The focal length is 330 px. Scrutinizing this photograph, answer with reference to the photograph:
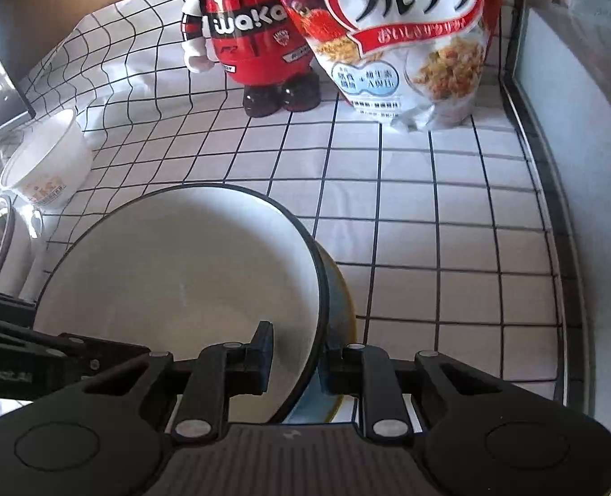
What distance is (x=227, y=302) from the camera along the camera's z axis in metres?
0.157

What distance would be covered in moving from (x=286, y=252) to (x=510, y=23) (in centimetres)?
31.8

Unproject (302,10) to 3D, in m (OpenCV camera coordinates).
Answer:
(0.000, -0.191, 0.220)

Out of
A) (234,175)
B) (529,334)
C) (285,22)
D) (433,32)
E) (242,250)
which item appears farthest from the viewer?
(234,175)

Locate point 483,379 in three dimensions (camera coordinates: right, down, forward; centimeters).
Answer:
(4.4, 3.2, 7.0)

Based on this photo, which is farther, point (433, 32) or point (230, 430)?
point (433, 32)

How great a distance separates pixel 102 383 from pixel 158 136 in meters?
0.386

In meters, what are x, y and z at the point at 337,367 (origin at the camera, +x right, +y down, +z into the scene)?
(0.009, 0.034, 0.090)

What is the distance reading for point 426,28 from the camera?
21.9 cm

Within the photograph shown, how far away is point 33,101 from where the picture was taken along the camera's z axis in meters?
0.427

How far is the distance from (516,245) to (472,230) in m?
0.038

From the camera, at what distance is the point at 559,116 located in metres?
0.186

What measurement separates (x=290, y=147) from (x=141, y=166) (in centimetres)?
18.5

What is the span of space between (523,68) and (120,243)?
0.361 meters

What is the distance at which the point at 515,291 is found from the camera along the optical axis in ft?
0.676

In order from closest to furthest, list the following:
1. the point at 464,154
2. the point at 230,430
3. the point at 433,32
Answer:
the point at 230,430, the point at 433,32, the point at 464,154

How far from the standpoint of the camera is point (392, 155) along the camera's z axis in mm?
288

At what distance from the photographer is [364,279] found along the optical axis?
0.236 m

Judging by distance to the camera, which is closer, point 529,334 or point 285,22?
point 529,334

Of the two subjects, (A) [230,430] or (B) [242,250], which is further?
(B) [242,250]

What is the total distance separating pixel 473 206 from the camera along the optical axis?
24.7 centimetres

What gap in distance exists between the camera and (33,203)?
0.325 metres

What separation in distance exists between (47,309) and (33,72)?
546 mm
